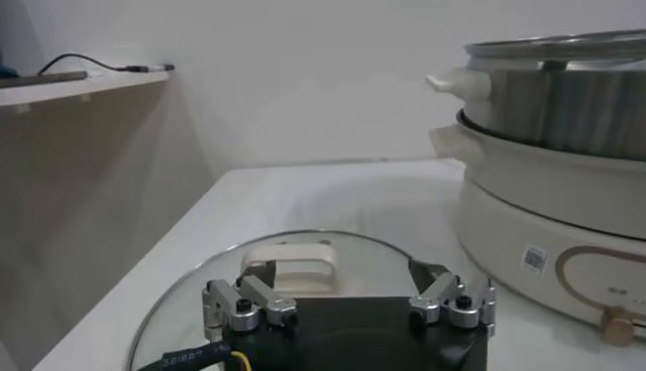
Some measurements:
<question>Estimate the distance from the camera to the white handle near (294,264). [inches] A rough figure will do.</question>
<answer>Somewhere near 12 in.</answer>
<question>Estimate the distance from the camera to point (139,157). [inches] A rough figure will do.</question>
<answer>Somewhere near 30 in.</answer>
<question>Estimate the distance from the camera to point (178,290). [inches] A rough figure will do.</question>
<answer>Somewhere near 14 in.</answer>
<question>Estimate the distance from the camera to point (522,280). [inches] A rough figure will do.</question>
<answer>Somewhere near 12 in.</answer>
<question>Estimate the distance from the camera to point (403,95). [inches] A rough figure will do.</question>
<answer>Somewhere near 25 in.</answer>
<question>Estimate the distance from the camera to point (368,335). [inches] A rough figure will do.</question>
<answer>Somewhere near 6 in.</answer>
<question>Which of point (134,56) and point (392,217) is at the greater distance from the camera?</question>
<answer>Point (134,56) is the more distant one.</answer>
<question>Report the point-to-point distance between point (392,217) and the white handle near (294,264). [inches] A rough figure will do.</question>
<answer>Somewhere around 8 in.</answer>
